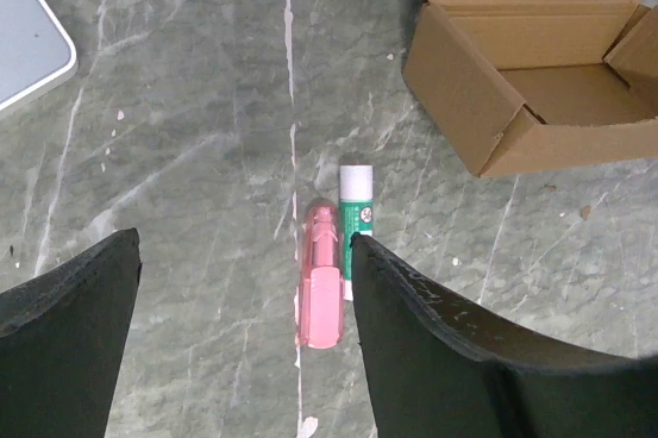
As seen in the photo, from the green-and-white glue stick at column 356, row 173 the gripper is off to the left.
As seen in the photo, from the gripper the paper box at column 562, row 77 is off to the right.
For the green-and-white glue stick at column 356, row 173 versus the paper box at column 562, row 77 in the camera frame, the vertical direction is down.
